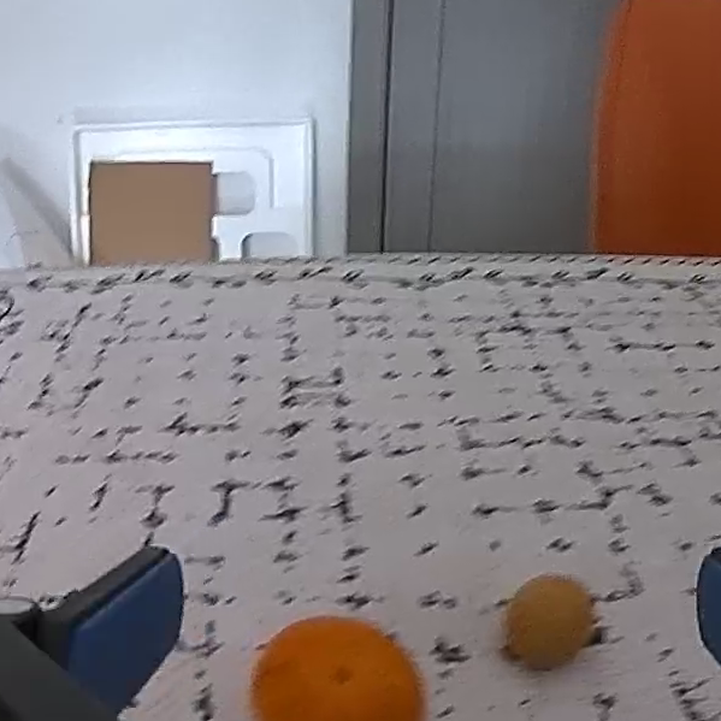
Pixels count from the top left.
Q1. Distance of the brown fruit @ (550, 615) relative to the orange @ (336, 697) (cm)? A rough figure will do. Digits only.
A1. 7

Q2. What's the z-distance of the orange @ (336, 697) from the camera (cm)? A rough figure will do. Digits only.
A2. 20

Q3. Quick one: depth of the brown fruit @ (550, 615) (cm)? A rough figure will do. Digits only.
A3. 24

